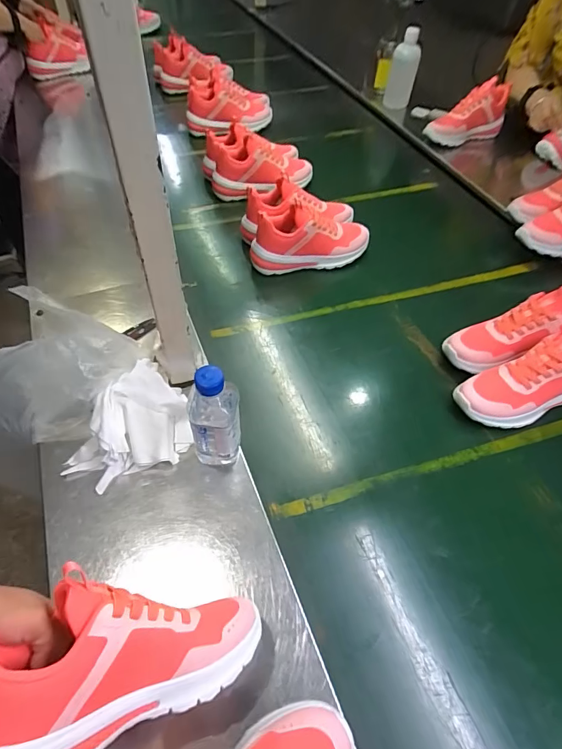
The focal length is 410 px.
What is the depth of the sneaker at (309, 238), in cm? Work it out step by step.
Opposite edges: (249, 247), (369, 235)
Actual size parallel to the image plane: about 24.2 cm
Size in the image = sqrt((369 - 249)^2 + (247 - 235)^2) = 121 px
Distance = focal length * actual size / size in the image = 410 * 24.2 / 121 = 82.0 cm
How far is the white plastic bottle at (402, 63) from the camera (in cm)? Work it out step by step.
Opposite edges: (414, 25), (394, 110)
Actual size parallel to the image plane: about 25.3 cm
Size in the image = sqrt((414 - 394)^2 + (110 - 25)^2) = 87 px
Distance = focal length * actual size / size in the image = 410 * 25.3 / 87 = 119.2 cm
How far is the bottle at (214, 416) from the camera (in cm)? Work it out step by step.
Opposite edges: (211, 365), (216, 467)
Actual size parallel to the image plane: about 12.7 cm
Size in the image = sqrt((216 - 211)^2 + (467 - 365)^2) = 102 px
Distance = focal length * actual size / size in the image = 410 * 12.7 / 102 = 51.0 cm
